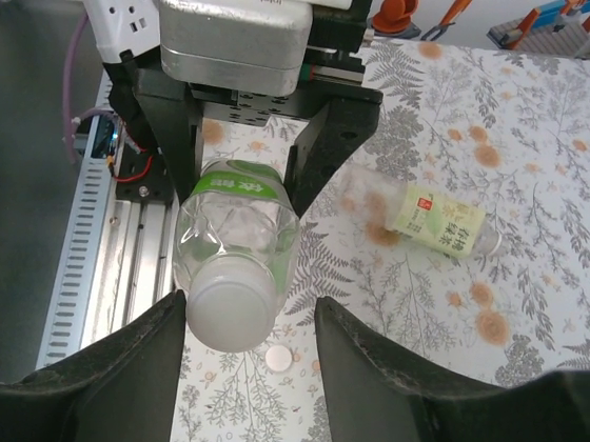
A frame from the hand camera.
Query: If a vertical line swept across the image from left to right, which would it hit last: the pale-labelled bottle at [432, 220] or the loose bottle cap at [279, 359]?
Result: The pale-labelled bottle.
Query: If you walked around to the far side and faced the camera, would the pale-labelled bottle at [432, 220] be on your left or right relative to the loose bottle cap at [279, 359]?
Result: Left.
